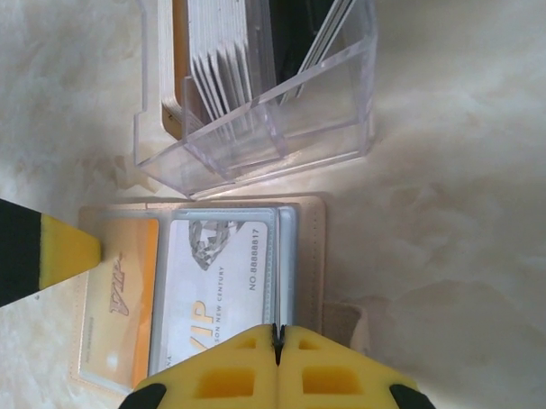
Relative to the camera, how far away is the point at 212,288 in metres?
0.157

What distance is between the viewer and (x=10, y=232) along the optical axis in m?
0.157

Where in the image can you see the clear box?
(286, 128)

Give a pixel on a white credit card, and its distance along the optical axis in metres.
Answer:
(215,280), 0.157 metres

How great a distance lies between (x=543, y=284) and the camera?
0.102 metres

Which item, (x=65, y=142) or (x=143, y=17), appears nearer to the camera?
(x=143, y=17)

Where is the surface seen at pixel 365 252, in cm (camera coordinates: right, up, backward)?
(3.4, -1.8, -13.1)

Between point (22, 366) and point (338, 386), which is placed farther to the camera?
point (22, 366)

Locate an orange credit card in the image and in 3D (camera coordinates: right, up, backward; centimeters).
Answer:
[125,299], at (-8.0, -5.2, -19.2)

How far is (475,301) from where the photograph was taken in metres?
0.111

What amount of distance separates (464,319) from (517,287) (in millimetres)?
18

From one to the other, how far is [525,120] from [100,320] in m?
0.222

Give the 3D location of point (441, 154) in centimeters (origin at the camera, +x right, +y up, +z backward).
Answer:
(5.8, 1.7, -12.2)

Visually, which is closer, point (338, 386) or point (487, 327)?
point (338, 386)

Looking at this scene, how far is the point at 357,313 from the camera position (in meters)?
0.130

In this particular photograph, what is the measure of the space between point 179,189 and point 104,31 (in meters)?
0.152

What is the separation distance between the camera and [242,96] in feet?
0.347

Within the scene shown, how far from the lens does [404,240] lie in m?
0.125

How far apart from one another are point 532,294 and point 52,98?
0.320 m

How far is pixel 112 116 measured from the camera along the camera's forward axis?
23.0cm
